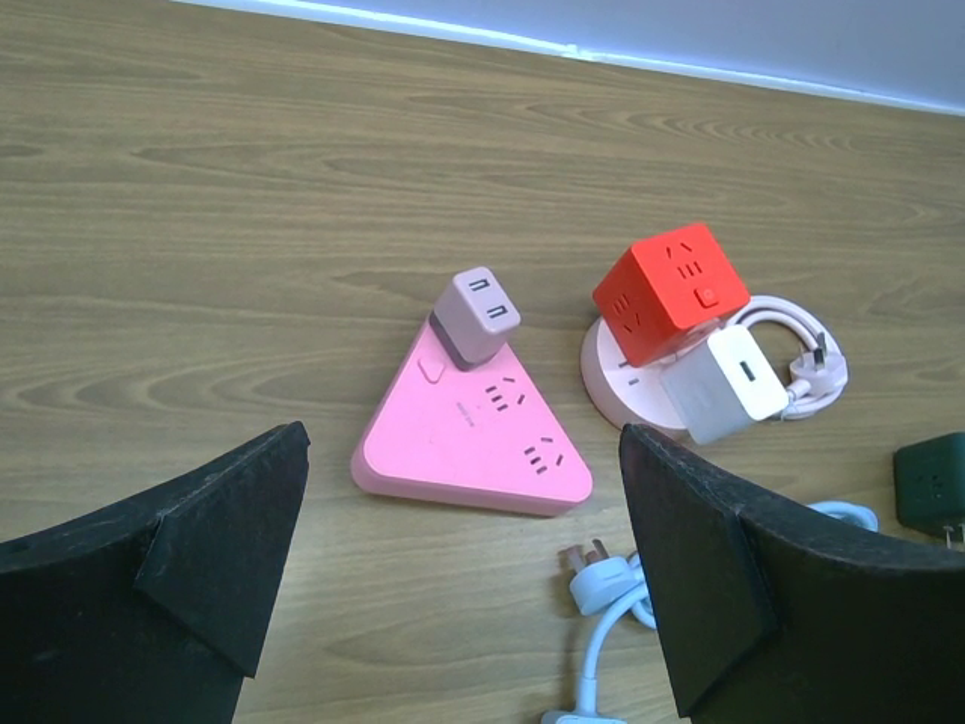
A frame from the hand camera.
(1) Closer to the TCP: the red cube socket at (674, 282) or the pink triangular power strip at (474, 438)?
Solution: the pink triangular power strip
